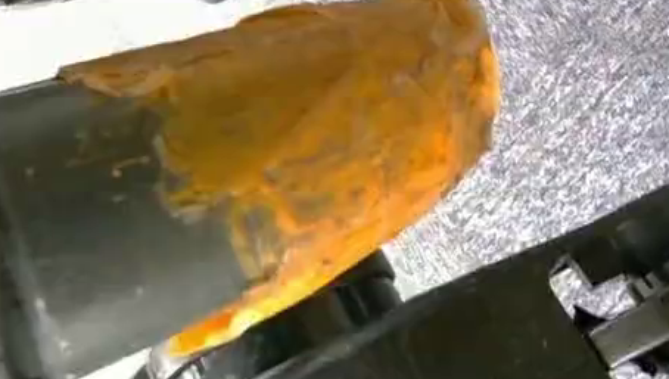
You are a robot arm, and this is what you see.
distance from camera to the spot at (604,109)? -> roughly 66.1 cm
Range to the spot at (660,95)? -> roughly 61.6 cm
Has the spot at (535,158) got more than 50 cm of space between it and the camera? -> yep
